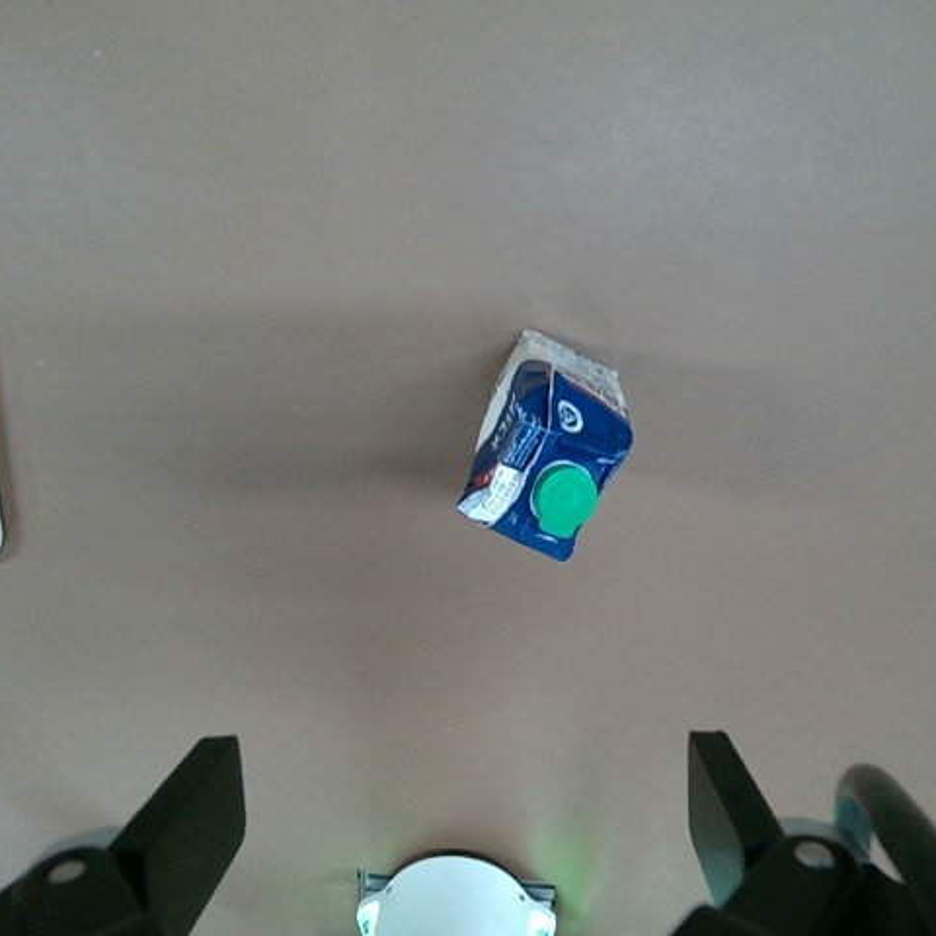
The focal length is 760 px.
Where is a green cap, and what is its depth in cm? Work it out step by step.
Location: (564, 492)
Endpoints: (565, 463), (565, 537)
Span in pixels = 537 - 463 = 74 px
Real span: about 3.7 cm
Distance = focal length * real span / span in pixels = 760 * 3.7 / 74 = 38.0 cm
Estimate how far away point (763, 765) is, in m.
0.66
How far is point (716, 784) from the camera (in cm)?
12.7
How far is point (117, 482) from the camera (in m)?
0.60
